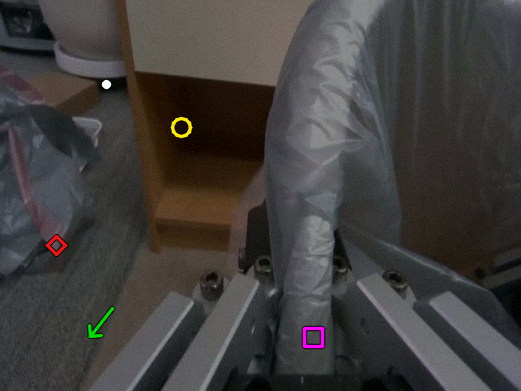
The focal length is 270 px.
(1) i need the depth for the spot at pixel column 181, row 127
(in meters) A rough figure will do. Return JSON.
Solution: {"estimate_m": 0.65}
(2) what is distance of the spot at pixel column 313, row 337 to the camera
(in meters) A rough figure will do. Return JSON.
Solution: {"estimate_m": 0.09}
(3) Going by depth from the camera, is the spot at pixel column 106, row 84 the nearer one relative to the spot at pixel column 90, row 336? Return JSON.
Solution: {"estimate": false}
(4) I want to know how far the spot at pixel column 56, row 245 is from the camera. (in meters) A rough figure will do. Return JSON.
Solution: {"estimate_m": 0.43}
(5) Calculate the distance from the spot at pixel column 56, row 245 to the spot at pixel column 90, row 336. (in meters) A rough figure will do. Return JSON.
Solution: {"estimate_m": 0.13}
